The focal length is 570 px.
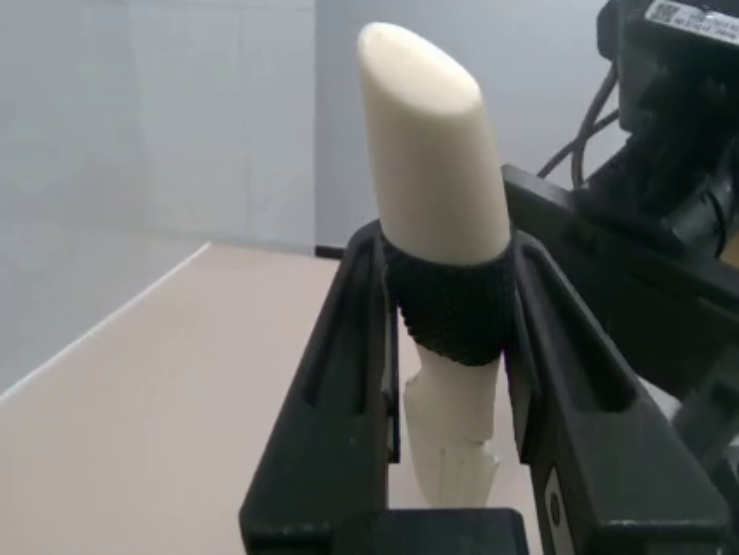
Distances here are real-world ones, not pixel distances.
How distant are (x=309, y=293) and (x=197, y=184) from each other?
280mm

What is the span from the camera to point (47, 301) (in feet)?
2.265

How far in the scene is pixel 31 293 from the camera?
0.665 metres

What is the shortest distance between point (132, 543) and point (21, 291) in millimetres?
336

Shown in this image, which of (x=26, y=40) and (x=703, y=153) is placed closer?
(x=703, y=153)

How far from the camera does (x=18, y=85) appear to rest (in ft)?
1.962

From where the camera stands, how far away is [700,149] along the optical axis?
21.8 centimetres

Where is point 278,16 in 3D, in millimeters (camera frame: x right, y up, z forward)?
(-183, 533, 1156)

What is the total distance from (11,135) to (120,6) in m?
0.236

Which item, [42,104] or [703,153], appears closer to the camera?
[703,153]

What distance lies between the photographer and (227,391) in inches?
25.79

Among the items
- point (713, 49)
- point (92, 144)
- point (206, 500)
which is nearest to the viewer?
point (713, 49)

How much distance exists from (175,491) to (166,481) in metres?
0.018

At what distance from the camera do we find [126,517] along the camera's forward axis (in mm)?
489

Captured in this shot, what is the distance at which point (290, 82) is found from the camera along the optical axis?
126.4 centimetres

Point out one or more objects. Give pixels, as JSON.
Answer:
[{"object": "handle", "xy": [432, 299]}]

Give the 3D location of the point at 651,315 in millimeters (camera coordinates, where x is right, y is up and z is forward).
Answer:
(113, -15, 217)

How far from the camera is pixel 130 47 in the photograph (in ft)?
2.467
